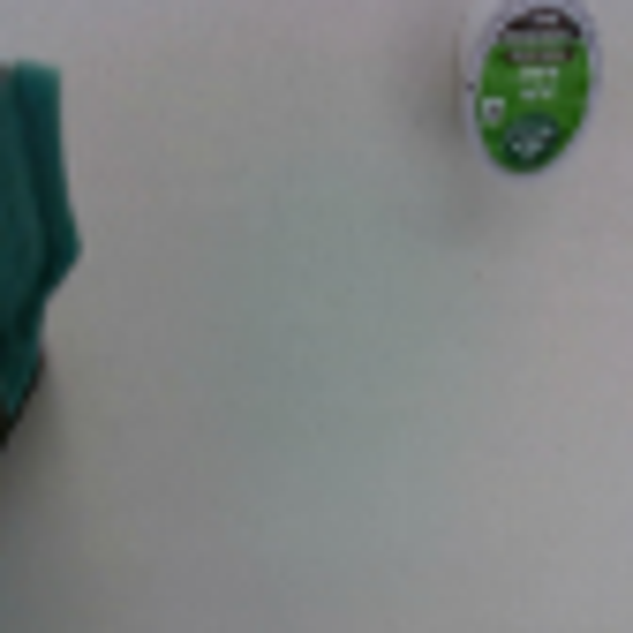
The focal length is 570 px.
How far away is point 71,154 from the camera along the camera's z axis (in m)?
0.27

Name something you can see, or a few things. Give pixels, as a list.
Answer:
- kcup [516, 94]
